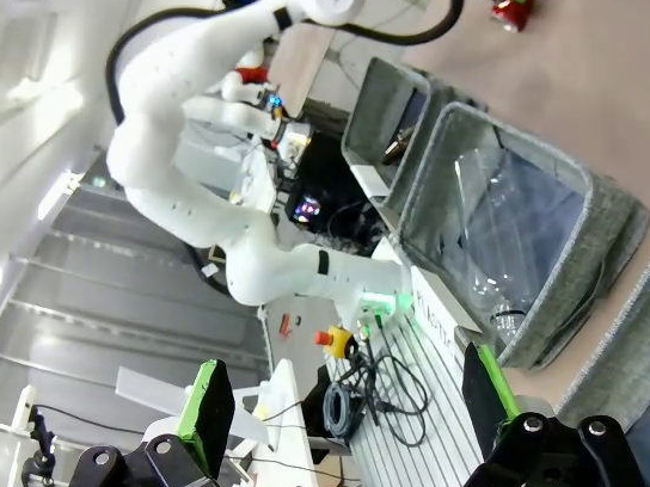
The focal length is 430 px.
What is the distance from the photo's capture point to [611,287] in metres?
0.36

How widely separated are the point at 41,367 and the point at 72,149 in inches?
98.41

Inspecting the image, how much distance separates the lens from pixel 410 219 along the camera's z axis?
23.02 inches

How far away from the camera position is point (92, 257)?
3941mm

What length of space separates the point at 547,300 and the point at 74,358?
144.33 inches

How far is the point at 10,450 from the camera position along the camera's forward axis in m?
2.15

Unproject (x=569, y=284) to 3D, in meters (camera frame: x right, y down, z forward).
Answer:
(0.221, 0.036, 0.348)

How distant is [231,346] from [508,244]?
392.6 centimetres

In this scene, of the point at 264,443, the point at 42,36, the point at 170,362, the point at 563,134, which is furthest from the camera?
the point at 170,362

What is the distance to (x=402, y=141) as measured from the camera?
2.650ft

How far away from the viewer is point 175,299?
4159 mm

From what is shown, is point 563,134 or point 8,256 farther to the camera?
point 8,256

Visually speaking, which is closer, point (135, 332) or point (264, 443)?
point (264, 443)

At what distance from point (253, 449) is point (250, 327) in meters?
3.27

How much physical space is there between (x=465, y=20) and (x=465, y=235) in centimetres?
46.2

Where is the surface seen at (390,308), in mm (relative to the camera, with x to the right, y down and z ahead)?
(144, 144, 944)

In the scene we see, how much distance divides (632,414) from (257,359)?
409.5cm

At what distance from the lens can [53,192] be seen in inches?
158.19

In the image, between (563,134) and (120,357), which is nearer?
(563,134)

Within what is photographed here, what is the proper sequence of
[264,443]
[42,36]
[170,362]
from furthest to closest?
[170,362] → [42,36] → [264,443]

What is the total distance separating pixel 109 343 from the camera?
3.40 meters

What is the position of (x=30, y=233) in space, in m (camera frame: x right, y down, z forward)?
(-2.945, -0.131, 3.646)

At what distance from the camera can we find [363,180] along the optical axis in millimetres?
789
